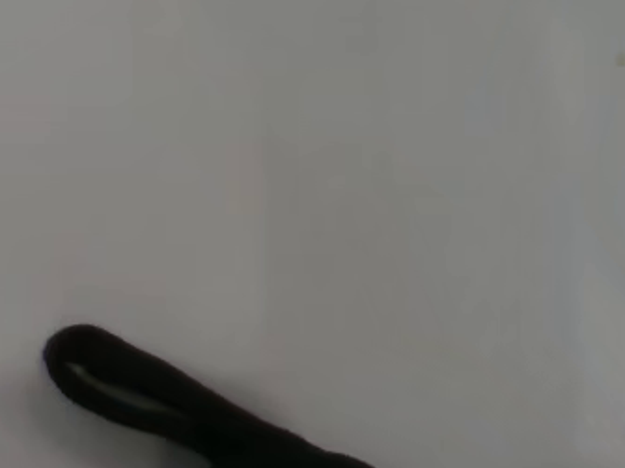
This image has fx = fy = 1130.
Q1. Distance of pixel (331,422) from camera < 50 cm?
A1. yep

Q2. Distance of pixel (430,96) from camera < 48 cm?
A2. yep

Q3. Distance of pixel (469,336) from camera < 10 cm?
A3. nope

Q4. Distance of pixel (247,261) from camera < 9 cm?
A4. nope

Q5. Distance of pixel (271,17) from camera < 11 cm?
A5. nope

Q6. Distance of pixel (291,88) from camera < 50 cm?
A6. yep

